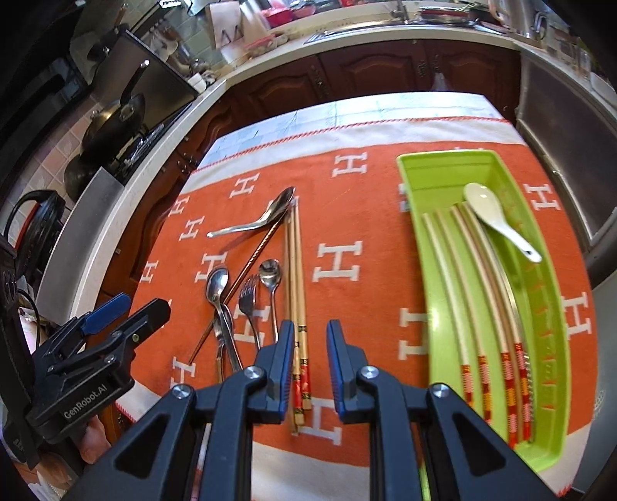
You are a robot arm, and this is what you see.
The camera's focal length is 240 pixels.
When point [400, 126] and point [413, 279] are compared by distance to the camera, the closer is point [413, 279].
The depth of point [452, 169] is 20.6 centimetres.
A straight line from point [484, 148] to point [452, 169] would be 11.4 centimetres long.
In this image, the depth of point [172, 220] is roughly 40.8 centimetres.
The distance of point [400, 126] from point [196, 99] is about 73.8 centimetres.
